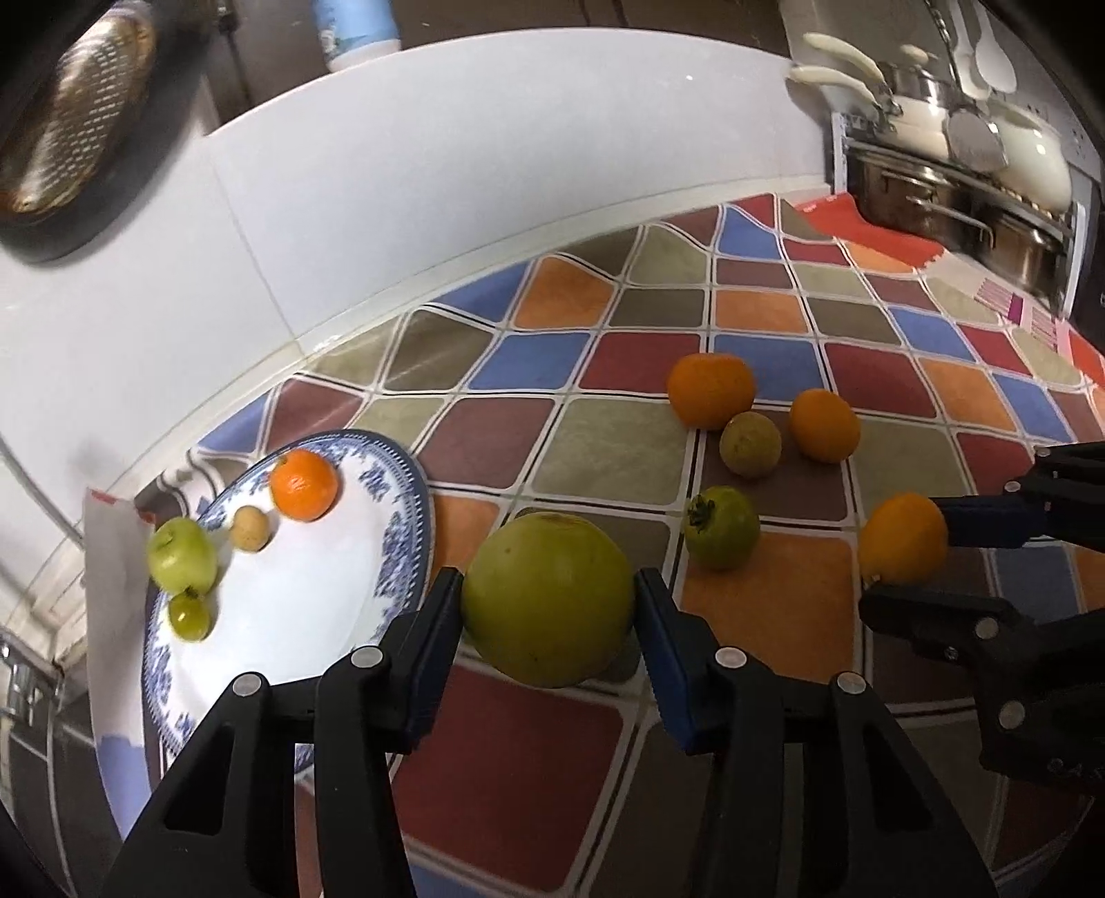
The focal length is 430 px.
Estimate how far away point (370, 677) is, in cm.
6.6
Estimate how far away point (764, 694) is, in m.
0.062
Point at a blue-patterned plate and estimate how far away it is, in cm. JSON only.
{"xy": [324, 590], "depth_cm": 17.7}
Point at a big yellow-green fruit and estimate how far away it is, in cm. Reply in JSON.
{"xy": [546, 597], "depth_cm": 9.8}
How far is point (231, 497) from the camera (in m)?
0.238
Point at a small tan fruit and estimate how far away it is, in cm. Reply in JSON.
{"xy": [251, 531], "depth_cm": 19.5}
